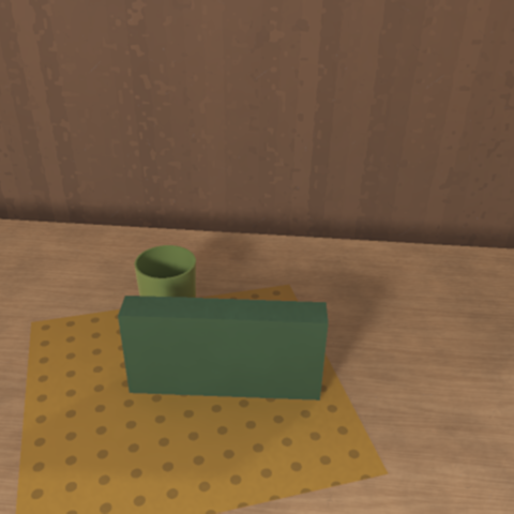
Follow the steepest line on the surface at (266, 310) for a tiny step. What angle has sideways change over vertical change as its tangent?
90 degrees
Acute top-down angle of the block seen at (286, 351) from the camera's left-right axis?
2 degrees
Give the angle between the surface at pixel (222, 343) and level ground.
90 degrees
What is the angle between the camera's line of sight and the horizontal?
34 degrees
